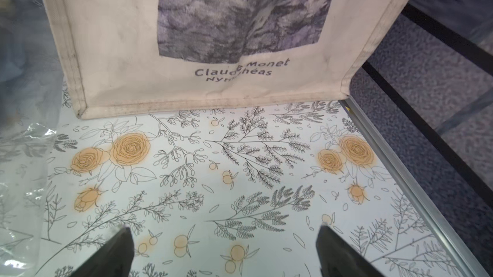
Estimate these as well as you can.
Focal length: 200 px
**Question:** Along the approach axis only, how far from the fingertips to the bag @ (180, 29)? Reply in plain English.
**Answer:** Moving straight along its axis, the tool tip reaches the level of the bag @ (180, 29) after 116 mm.

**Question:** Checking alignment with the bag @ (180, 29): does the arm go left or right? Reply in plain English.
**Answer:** The lateral correction needed for the bag @ (180, 29) is to the left.

